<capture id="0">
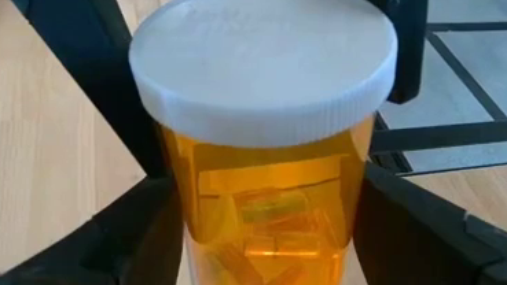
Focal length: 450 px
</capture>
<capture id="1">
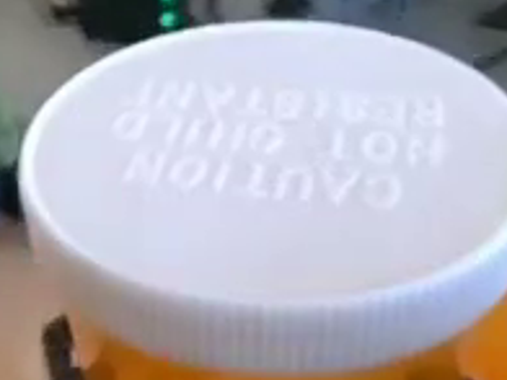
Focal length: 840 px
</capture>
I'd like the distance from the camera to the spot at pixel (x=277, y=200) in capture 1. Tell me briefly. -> Estimated at 7.4 cm.
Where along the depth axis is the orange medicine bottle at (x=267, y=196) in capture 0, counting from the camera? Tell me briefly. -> Roughly 8.4 cm.
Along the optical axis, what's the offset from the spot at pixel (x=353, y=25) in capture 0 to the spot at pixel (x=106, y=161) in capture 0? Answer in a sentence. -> The spot at pixel (x=106, y=161) in capture 0 is farther by 27.4 cm.
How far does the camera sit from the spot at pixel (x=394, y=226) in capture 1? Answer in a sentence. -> Its depth is about 7.1 cm.
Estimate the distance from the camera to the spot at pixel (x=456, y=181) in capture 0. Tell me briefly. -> Estimated at 21.5 cm.
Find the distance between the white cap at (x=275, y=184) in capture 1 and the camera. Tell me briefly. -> Around 7.5 cm.
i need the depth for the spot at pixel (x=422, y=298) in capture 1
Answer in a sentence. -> I'd say 6.6 cm.
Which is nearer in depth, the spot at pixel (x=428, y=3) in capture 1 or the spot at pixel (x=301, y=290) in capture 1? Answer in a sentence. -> Pretty sure it's the spot at pixel (x=301, y=290) in capture 1.
